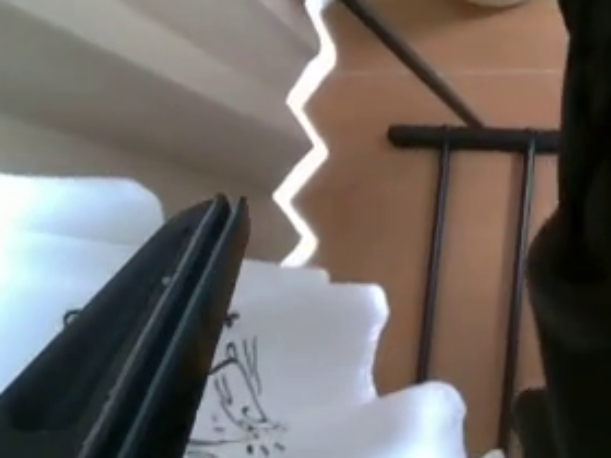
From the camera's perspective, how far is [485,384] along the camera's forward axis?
3.931ft

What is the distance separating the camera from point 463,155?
131.0 centimetres

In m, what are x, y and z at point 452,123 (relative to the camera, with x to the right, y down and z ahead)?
(0.284, -0.205, 1.338)

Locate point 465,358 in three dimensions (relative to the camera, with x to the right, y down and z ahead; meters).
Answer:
(0.286, 0.233, 1.229)

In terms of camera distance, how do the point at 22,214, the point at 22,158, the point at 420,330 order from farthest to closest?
the point at 420,330 > the point at 22,158 > the point at 22,214

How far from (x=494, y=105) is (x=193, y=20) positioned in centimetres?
54.8

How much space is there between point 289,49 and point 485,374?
709 millimetres

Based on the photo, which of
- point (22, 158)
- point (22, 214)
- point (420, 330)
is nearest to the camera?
point (22, 214)

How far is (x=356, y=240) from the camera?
140.7cm

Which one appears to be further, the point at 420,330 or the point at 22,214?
the point at 420,330

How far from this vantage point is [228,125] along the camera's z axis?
1.249 m

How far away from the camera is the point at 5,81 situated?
2.888 ft

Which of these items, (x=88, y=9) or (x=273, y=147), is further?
(x=273, y=147)

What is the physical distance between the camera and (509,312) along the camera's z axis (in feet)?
3.956

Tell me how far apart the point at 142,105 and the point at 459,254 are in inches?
23.32

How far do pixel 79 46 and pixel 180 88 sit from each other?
0.195m

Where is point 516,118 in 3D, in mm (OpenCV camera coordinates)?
(389, -206, 1264)

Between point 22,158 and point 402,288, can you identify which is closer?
point 22,158

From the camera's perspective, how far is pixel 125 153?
1054mm

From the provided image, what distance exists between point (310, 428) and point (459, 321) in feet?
2.203

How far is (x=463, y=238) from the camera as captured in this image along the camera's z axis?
4.200 feet

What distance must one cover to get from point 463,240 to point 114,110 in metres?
0.626

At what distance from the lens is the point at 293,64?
4.574 feet
